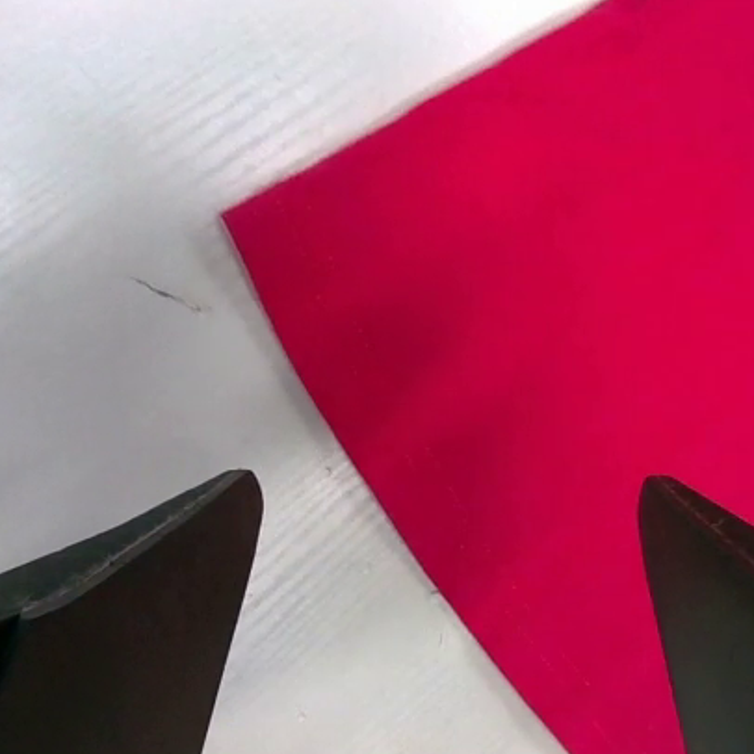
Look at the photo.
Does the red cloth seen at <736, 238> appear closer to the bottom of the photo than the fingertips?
no
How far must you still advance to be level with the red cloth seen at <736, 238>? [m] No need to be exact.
0.11 m
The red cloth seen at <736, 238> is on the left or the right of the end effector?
right
